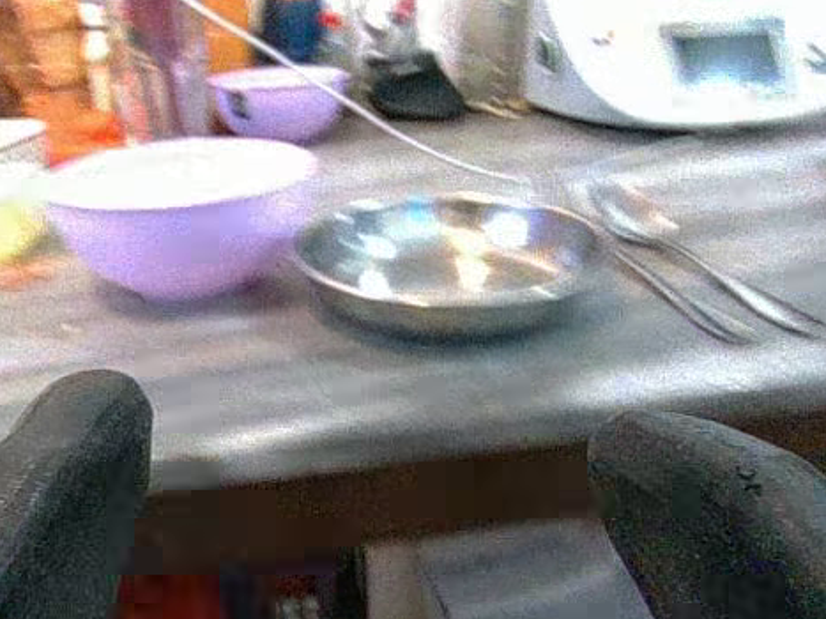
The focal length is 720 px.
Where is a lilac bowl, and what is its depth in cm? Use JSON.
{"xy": [181, 218], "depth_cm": 33.4}
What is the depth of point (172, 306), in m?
0.391
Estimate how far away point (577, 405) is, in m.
0.287
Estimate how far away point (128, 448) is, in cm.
9.0
